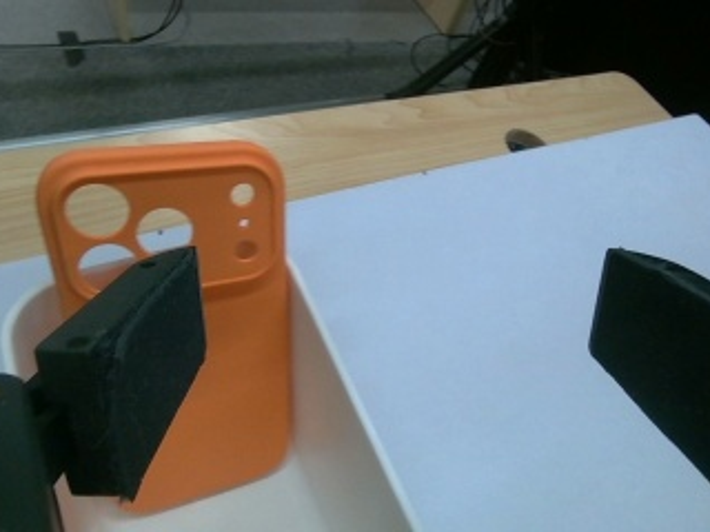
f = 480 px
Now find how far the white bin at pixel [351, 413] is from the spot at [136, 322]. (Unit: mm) approximately 109mm
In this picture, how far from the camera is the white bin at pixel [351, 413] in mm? approximately 167mm
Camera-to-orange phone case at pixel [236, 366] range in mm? approximately 192mm
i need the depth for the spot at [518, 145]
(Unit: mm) approximately 472mm
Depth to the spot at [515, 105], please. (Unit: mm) approximately 508mm
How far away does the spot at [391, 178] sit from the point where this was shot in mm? approximately 400mm
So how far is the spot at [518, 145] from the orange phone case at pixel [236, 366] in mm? approximately 382mm
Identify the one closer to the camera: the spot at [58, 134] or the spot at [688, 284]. the spot at [688, 284]
